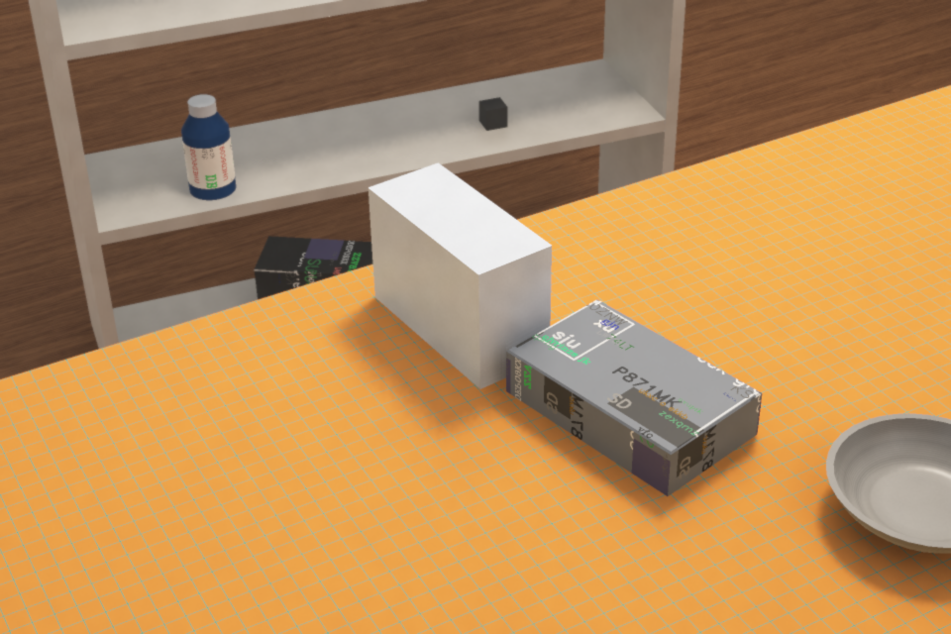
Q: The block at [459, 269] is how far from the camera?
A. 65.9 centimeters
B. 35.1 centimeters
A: A
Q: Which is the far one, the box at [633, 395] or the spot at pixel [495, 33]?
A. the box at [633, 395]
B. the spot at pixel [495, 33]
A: B
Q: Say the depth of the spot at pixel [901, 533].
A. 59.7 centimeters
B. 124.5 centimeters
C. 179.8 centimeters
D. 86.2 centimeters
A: A
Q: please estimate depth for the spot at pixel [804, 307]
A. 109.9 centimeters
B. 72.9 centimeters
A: B
